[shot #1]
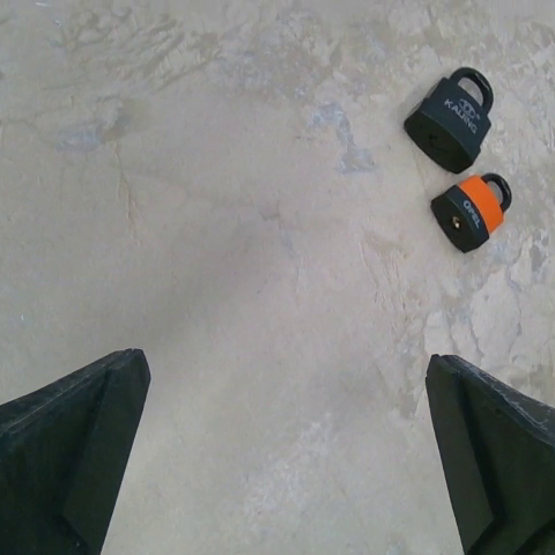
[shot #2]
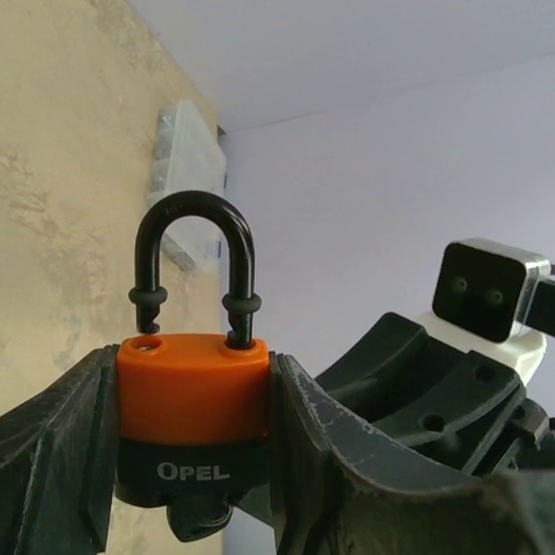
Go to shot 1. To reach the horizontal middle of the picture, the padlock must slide left.
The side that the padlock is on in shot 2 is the left.
